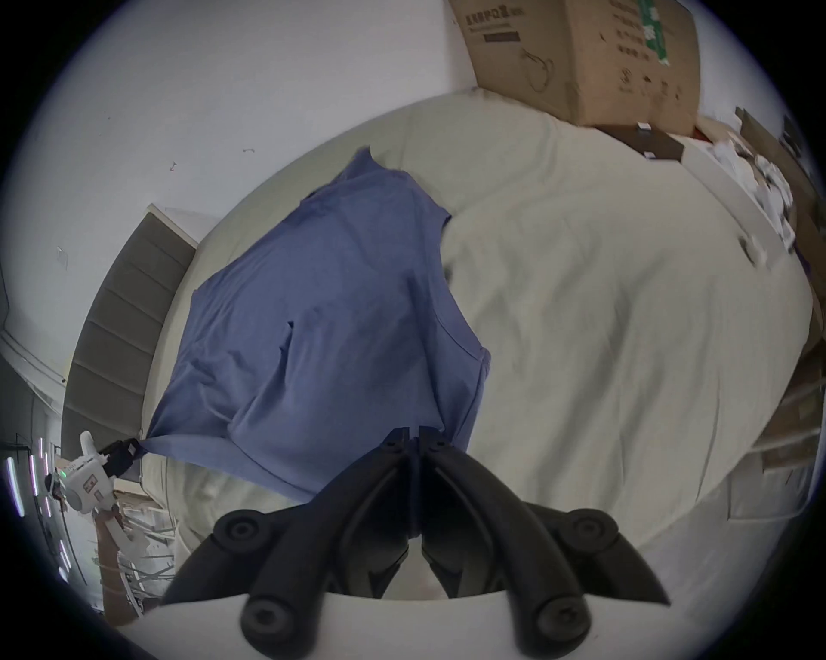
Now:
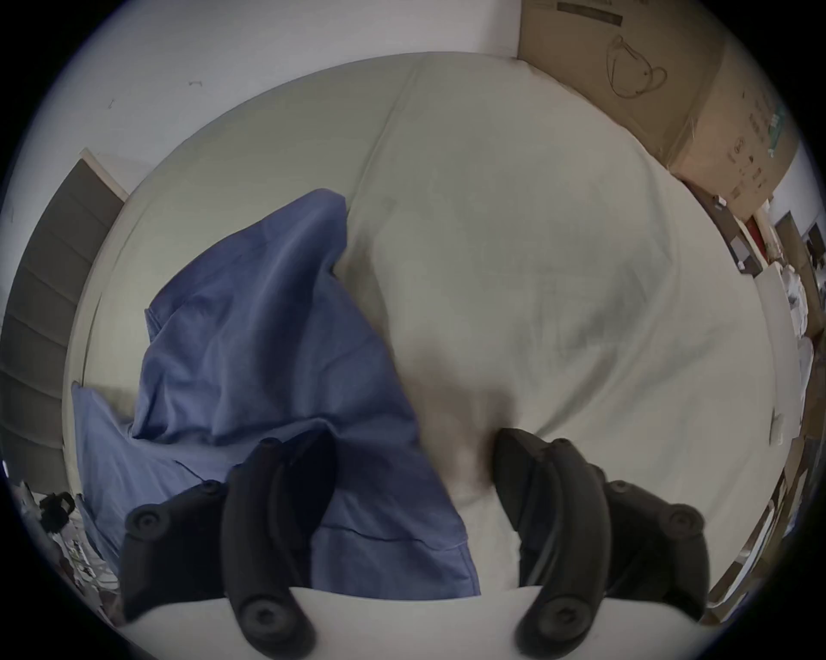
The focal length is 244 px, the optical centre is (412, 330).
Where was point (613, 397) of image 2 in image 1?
[504, 205]
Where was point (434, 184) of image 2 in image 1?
[425, 173]
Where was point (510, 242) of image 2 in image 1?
[455, 180]
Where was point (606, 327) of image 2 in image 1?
[496, 189]
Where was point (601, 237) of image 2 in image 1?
[497, 167]
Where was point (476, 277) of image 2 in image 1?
[443, 191]
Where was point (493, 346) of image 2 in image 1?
[450, 204]
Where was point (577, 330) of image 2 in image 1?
[482, 193]
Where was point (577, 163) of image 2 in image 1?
[491, 144]
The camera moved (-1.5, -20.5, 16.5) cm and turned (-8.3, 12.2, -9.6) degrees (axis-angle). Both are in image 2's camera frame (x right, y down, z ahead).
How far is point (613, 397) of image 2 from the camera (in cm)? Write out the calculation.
Match in image 1: (504, 205)
Lens distortion: too large to triangulate
Depth ~ 9.0 cm
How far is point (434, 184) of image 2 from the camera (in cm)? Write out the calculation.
Match in image 1: (425, 173)
Lens distortion: too large to triangulate
Depth ~ 13.8 cm
